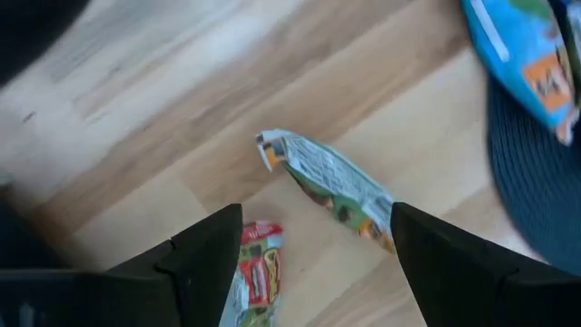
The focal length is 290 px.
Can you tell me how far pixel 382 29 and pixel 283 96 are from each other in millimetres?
72

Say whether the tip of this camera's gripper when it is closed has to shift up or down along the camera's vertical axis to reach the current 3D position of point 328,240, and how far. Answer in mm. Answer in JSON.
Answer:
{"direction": "down", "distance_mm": 31}

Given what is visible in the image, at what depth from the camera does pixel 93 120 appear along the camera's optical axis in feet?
0.547

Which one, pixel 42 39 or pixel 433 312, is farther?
pixel 42 39

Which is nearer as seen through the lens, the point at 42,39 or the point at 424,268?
the point at 424,268

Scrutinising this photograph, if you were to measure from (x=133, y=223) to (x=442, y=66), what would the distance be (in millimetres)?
217

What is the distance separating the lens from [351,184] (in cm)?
17.3

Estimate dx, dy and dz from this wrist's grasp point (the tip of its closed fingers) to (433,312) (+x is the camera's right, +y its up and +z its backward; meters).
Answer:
(0.029, -0.021, 0.028)

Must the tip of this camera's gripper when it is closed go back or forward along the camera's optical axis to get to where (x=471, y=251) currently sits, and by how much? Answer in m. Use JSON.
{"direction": "back", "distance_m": 0.041}

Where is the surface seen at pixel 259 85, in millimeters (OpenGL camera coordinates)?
(-20, 48, -174)

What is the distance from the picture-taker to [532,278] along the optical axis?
56 mm

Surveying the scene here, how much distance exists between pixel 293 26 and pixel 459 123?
124 mm

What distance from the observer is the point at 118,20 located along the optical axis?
0.158 metres

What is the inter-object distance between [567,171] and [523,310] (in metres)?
0.217

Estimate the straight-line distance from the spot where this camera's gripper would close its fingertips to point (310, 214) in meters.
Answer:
0.085

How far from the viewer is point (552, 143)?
0.200 metres

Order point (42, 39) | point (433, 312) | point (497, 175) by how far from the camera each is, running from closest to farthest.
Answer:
point (433, 312) < point (42, 39) < point (497, 175)

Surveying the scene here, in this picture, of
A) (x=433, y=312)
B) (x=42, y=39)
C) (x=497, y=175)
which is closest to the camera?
(x=433, y=312)

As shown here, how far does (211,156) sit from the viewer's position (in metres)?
0.179

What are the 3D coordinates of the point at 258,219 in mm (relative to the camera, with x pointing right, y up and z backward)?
(-22, -34, -190)

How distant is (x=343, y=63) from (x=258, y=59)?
0.051 metres

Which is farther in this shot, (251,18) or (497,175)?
(497,175)

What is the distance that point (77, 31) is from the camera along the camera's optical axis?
6.18 inches

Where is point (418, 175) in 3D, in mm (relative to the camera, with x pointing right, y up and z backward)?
(84, -6, -197)

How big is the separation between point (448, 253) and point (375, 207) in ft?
0.344

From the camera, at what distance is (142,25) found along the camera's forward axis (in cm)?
16.0

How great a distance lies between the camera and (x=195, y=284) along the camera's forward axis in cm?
6.7
